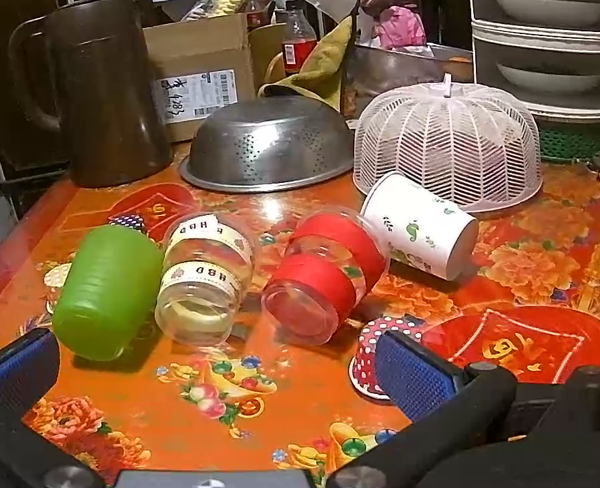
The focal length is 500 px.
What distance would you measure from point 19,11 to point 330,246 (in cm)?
117.9

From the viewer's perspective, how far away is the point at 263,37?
77.8 cm

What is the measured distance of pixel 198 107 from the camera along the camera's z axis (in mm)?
760

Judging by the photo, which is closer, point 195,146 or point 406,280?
point 406,280

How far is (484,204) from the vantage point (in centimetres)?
46.1

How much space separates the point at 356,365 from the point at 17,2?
124.9 cm

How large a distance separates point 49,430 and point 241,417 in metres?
0.122

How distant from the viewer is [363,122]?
21.49 inches

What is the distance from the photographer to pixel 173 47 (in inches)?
27.89

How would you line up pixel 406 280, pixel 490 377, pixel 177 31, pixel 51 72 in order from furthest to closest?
pixel 177 31 > pixel 51 72 > pixel 406 280 > pixel 490 377

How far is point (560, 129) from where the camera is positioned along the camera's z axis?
558 millimetres

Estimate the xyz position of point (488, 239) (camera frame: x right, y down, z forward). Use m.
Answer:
(0.173, -0.002, 0.434)

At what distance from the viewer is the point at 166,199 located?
1.910ft

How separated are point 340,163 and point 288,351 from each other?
32.4cm

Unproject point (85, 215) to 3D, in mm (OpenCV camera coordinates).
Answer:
(-258, -33, 559)

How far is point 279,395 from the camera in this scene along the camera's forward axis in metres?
0.296

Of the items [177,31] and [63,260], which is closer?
[63,260]

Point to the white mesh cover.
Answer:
(448, 144)
